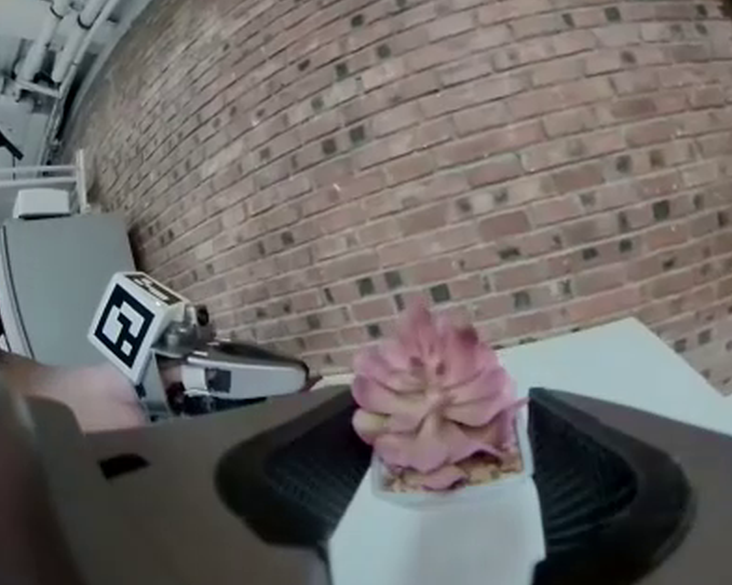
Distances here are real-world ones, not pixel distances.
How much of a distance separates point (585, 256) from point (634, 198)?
0.169 metres

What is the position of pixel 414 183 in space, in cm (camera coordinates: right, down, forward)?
(9.8, -23.8, 58.0)

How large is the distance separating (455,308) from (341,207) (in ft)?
1.187

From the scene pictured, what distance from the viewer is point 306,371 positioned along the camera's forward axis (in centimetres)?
27.0

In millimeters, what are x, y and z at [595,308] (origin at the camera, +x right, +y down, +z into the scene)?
(495, 53, 486)

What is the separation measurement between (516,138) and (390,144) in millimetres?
280

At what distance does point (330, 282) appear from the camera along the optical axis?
29.53 inches

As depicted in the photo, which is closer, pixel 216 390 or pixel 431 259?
pixel 216 390

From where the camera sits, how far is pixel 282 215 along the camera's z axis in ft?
2.479

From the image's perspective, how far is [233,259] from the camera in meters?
0.885

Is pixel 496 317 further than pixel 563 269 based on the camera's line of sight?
Yes

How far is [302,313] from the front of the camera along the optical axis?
0.823 metres

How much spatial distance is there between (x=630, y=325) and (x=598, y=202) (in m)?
0.285

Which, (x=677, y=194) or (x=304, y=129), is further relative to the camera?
(x=304, y=129)

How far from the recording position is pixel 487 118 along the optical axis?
470 millimetres

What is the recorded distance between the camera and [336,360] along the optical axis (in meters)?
0.826

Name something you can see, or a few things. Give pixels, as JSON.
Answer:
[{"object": "pink flower", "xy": [433, 401]}, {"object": "small white pot", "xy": [433, 496]}]

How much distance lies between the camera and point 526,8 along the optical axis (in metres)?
0.350
